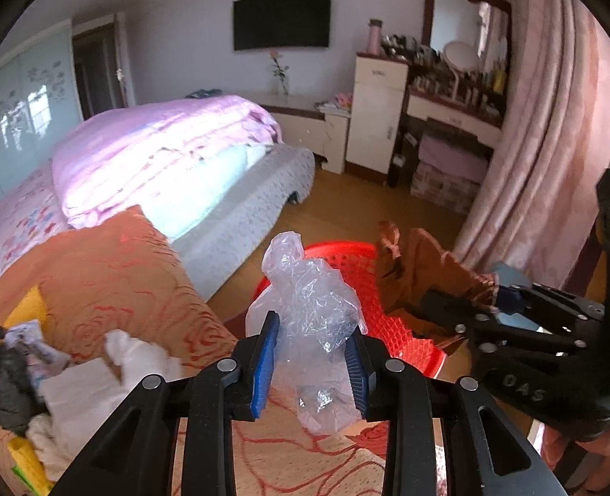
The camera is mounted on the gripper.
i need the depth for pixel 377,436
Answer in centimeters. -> The depth is 22.2 cm.
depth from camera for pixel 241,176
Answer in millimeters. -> Approximately 927 mm.
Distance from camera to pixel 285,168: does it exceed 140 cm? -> no
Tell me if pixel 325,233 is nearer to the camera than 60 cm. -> no
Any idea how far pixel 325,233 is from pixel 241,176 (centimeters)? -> ~45.6 cm
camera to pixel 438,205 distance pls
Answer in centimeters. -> The camera is 135.1 cm from pixel 438,205.
